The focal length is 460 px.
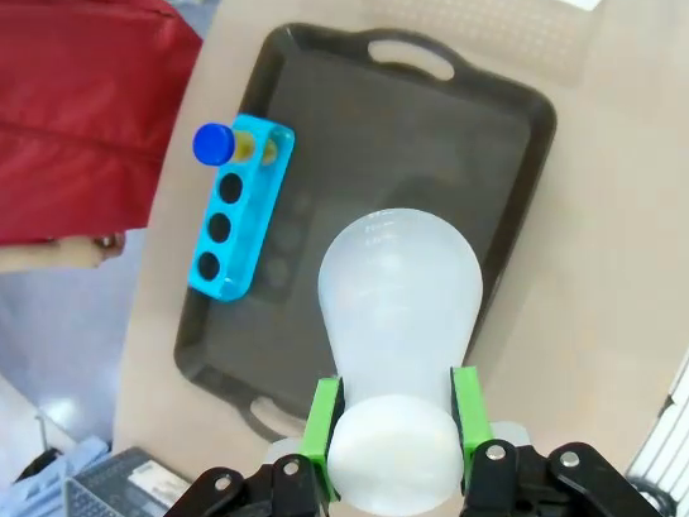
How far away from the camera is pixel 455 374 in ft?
0.449

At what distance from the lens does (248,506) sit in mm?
96

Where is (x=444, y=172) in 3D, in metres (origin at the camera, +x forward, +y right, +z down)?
(0.407, 0.091, -0.079)

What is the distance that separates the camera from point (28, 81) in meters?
0.373

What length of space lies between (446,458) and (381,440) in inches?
0.72

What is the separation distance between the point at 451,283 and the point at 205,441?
0.449 m

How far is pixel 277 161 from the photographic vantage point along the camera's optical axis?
0.423 m

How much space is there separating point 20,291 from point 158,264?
2.000m

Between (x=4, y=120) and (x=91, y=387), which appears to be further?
(x=91, y=387)

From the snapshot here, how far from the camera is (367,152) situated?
0.425m

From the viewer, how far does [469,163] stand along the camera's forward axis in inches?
15.74

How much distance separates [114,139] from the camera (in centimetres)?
49.8

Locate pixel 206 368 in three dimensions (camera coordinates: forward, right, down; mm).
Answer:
(491, -156, 123)

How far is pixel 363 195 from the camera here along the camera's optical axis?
1.408 ft

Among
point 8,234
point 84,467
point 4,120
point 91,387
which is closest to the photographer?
point 4,120

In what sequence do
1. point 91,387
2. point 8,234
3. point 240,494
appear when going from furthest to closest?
point 91,387 > point 8,234 > point 240,494

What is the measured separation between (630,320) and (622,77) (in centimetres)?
23.1

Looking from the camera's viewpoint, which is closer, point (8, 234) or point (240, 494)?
point (240, 494)

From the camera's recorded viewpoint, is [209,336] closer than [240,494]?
No

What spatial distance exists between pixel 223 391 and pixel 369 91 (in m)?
0.345

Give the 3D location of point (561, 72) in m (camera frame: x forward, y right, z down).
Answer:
(0.370, 0.200, -0.175)

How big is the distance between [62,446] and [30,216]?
210.2 cm

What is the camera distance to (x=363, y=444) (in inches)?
4.40
